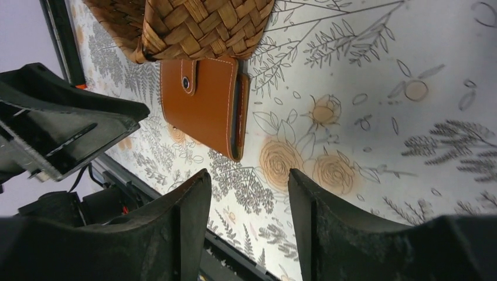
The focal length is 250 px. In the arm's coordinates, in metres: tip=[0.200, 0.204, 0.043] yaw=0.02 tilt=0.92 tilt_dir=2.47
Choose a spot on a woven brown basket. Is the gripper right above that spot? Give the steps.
Woven brown basket: pixel (190, 29)
Spot straight below the gripper: (290, 156)
Error right in the picture ≈ -0.022 m
Error up in the picture ≈ 0.079 m
Picture right, in the arm's axes = (cos(yaw), sin(yaw)) = (cos(0.02), sin(0.02)) = (1.000, 0.020)
Picture up, in the arm's axes = (-sin(yaw), cos(yaw)) = (-0.020, 1.000)
Move = error right × picture right + error up × picture up = -0.022 × (1.000, 0.020) + 0.079 × (-0.020, 1.000) = (-0.024, 0.079) m
Target = tip + move = (0.200, 0.204) + (-0.024, 0.079) = (0.176, 0.283) m
Length of the move = √((-0.024)² + 0.079²) = 0.083 m
Lined up (within 0.02 m)? 0.083 ≥ 0.02, so no
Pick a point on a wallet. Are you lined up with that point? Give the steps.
Wallet: pixel (204, 87)
Spot straight below the gripper: (290, 156)
Error right in the picture ≈ -0.076 m
Error up in the picture ≈ 0.043 m
Picture right, in the arm's axes = (cos(yaw), sin(yaw)) = (cos(0.02), sin(0.02)) = (1.000, 0.020)
Picture up, in the arm's axes = (-sin(yaw), cos(yaw)) = (-0.020, 1.000)
Move = error right × picture right + error up × picture up = -0.076 × (1.000, 0.020) + 0.043 × (-0.020, 1.000) = (-0.077, 0.041) m
Target = tip + move = (0.200, 0.204) + (-0.077, 0.041) = (0.123, 0.245) m
Length of the move = √((-0.077)² + 0.041²) = 0.087 m
Lined up (within 0.02 m)? 0.087 ≥ 0.02, so no
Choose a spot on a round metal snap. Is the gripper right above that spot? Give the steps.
Round metal snap: pixel (185, 78)
Spot straight below the gripper: (290, 156)
Error right in the picture ≈ -0.098 m
Error up in the picture ≈ 0.048 m
Picture right, in the arm's axes = (cos(yaw), sin(yaw)) = (cos(0.02), sin(0.02)) = (1.000, 0.020)
Picture up, in the arm's axes = (-sin(yaw), cos(yaw)) = (-0.020, 1.000)
Move = error right × picture right + error up × picture up = -0.098 × (1.000, 0.020) + 0.048 × (-0.020, 1.000) = (-0.099, 0.046) m
Target = tip + move = (0.200, 0.204) + (-0.099, 0.046) = (0.101, 0.250) m
Length of the move = √((-0.099)² + 0.046²) = 0.109 m
Lined up (within 0.02 m)? 0.109 ≥ 0.02, so no
